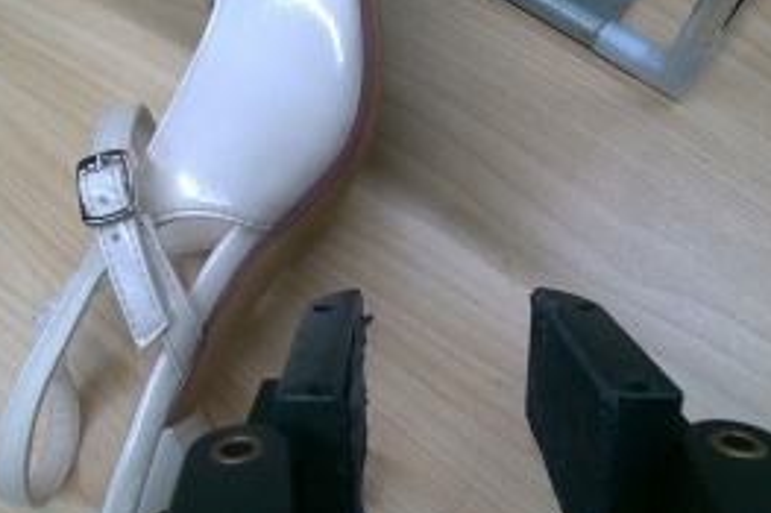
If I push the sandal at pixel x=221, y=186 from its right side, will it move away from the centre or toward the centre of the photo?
away from the centre

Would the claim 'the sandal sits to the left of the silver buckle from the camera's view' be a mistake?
yes

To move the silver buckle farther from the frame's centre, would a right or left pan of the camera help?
right

